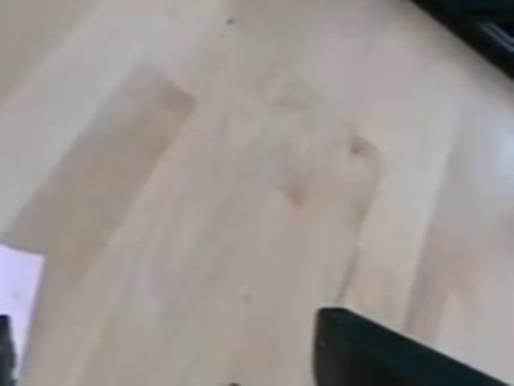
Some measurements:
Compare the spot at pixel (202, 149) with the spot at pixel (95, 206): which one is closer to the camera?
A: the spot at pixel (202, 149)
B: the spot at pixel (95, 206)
B
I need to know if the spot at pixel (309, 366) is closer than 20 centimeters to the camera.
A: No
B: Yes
A
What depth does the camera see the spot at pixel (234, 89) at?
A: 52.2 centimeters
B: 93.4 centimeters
A
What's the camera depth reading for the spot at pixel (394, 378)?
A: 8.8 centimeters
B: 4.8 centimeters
A
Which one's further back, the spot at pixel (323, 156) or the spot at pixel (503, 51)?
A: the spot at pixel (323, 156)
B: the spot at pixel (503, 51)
B
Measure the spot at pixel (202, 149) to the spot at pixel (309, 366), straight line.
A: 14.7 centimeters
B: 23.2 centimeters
A
